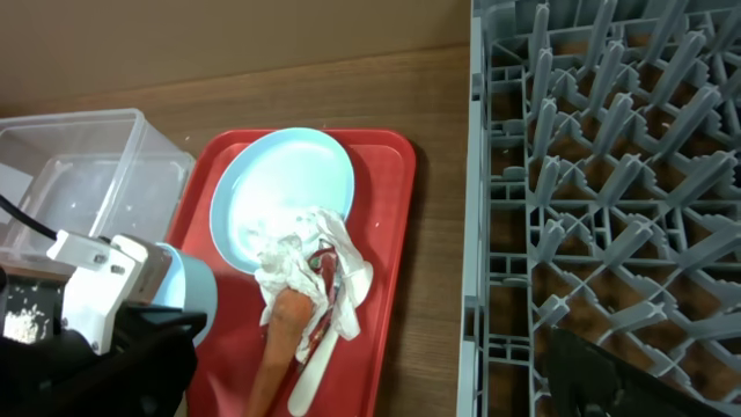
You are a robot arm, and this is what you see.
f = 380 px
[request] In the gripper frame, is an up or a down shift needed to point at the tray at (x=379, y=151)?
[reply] down
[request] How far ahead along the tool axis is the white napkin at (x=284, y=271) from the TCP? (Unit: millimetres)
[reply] 231
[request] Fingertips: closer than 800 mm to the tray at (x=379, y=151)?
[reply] yep
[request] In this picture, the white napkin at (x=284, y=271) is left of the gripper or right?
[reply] left
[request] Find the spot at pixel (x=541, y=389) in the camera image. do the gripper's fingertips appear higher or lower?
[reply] higher
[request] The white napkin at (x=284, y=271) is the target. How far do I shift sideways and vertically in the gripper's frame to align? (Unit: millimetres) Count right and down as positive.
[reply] (-81, 135)
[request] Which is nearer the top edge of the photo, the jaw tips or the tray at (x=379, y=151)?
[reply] the tray at (x=379, y=151)
